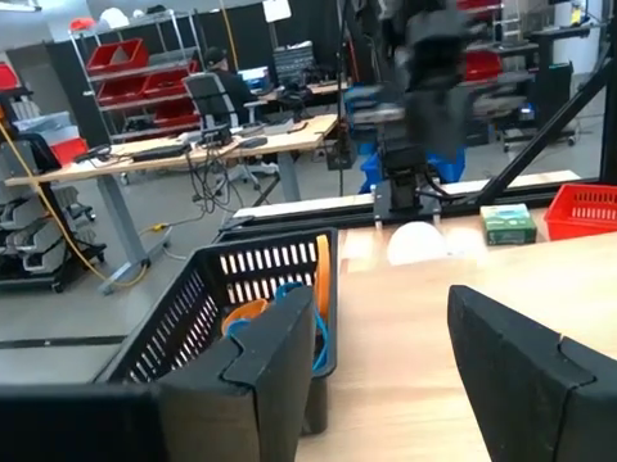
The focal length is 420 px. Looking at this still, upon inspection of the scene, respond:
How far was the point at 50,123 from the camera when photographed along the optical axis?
248.3 cm

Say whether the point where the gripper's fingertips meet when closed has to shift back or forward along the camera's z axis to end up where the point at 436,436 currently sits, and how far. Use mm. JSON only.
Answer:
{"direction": "forward", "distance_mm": 80}

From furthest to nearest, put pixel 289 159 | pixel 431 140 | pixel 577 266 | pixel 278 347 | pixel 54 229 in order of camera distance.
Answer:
1. pixel 54 229
2. pixel 289 159
3. pixel 431 140
4. pixel 577 266
5. pixel 278 347

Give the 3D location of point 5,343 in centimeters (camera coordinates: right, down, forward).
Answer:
(-160.8, 60.2, 235.3)

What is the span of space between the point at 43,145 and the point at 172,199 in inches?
63.92

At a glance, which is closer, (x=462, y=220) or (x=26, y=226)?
(x=462, y=220)

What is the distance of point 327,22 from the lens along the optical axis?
12.912ft

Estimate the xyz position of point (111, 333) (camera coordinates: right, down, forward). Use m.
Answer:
(-1.009, 0.527, 2.227)

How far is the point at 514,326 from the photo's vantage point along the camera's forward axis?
7.6 cm

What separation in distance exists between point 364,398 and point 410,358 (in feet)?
0.129

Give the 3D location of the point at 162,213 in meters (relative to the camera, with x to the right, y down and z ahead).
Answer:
(-1.234, -0.147, 3.674)

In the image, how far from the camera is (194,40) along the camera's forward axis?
4423 mm

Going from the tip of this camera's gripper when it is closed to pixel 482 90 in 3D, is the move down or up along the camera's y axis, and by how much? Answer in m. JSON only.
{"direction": "up", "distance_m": 0.163}

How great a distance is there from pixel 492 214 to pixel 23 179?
97.58 inches

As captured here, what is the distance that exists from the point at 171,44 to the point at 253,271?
15.760 ft

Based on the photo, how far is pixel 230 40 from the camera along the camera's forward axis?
433.5cm

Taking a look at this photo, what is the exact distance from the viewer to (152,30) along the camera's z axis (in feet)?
14.633

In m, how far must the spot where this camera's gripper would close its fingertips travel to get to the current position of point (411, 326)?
0.173

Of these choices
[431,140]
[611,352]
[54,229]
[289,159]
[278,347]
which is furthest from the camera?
[54,229]

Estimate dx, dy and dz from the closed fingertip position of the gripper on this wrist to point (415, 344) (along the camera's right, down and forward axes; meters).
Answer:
(0.046, 0.050, 0.143)

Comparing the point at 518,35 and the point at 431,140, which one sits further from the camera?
the point at 518,35

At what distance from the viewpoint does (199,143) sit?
7.505ft

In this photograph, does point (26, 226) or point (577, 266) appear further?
point (26, 226)

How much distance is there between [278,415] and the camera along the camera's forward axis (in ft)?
0.239

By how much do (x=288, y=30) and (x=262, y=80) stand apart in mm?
633

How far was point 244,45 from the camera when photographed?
4354 mm

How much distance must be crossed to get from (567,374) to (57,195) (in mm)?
3200
